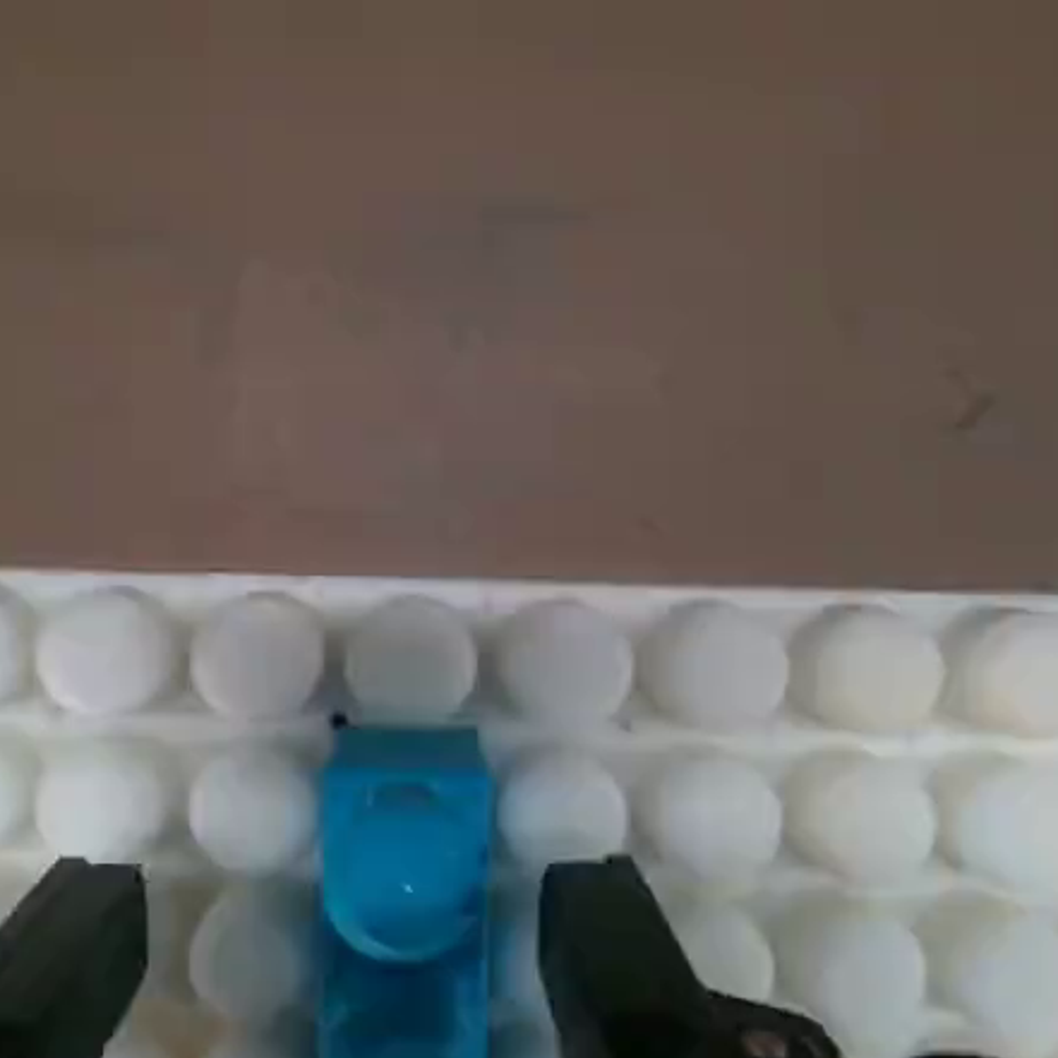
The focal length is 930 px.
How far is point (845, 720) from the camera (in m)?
0.190
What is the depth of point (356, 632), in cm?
19.2
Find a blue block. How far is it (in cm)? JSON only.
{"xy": [404, 790], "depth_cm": 16.0}
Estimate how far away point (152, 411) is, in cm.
22.3
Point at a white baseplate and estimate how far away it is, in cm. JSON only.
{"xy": [888, 804], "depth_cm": 18.9}
